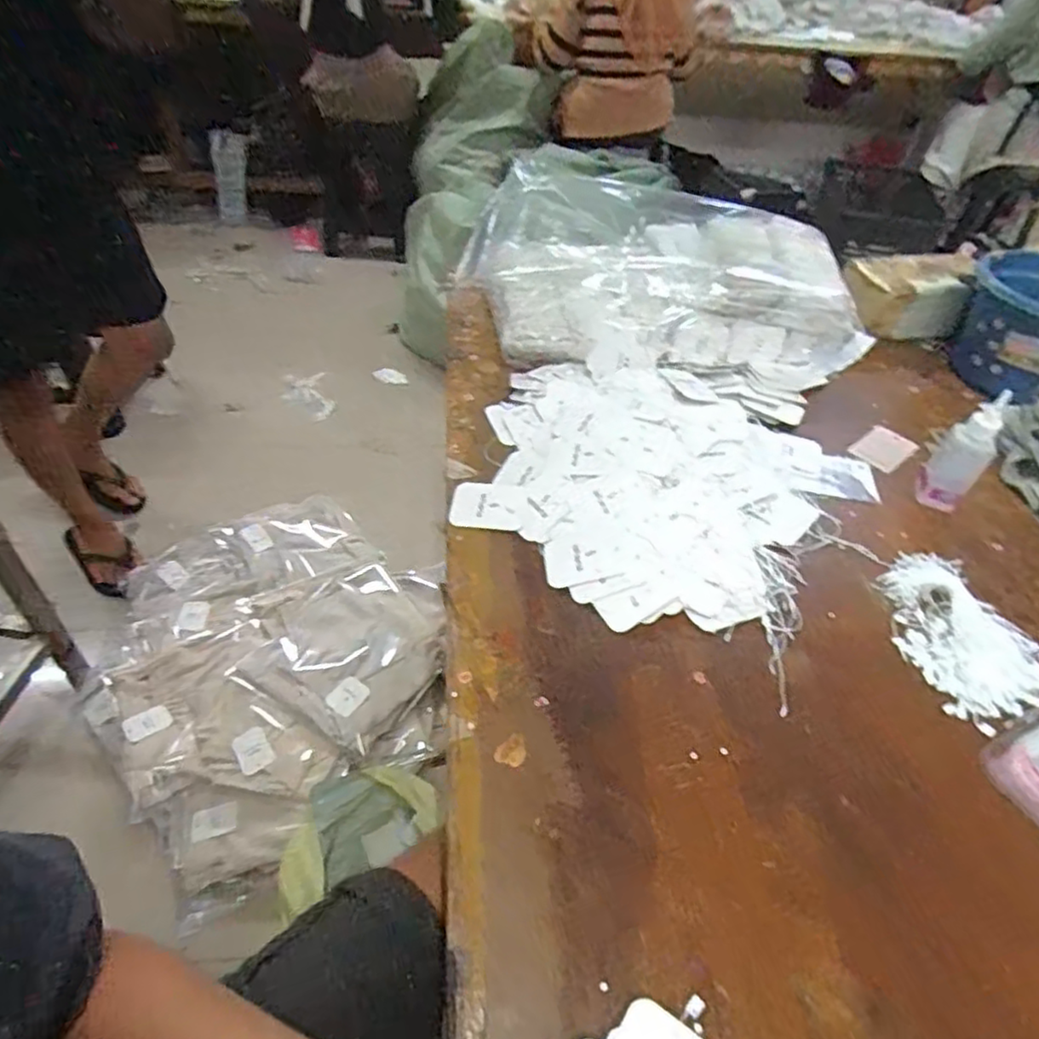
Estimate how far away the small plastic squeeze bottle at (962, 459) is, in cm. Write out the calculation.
Edge pixels: (1010, 392), (918, 502)
Physical size ≈ 14.1 cm
Size in pixels = sqrt((1010 - 918)^2 + (502 - 392)^2) = 143 px
Focal length ≈ 680 px
Distance = focal length * physical size / size in pixels = 680 * 14.1 / 143 = 67.0 cm
